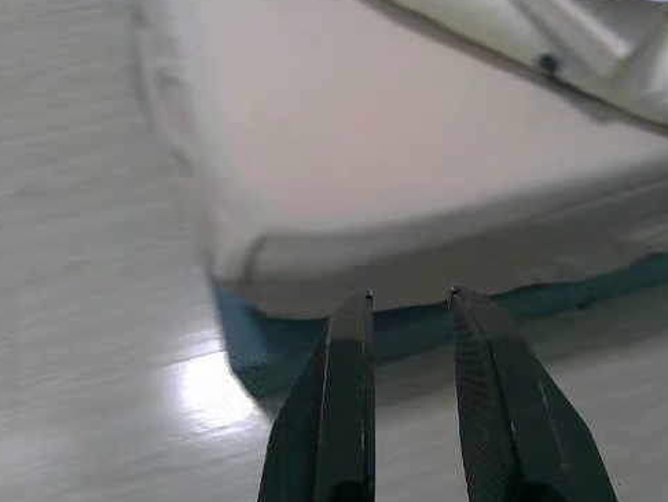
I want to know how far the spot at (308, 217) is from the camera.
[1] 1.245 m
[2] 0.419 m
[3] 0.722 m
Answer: 2
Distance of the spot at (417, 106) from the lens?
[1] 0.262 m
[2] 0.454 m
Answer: 2
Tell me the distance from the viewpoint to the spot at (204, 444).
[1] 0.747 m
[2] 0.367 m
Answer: 1
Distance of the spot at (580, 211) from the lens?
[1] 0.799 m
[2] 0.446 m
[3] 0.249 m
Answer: 2
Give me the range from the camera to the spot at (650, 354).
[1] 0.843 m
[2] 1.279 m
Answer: 1
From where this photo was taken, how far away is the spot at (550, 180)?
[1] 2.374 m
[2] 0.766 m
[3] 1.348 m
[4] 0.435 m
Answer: 4
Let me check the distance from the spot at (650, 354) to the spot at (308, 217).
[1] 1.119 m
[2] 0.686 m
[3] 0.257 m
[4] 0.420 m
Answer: 2
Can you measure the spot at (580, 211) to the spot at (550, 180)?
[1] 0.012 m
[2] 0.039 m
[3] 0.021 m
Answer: 2
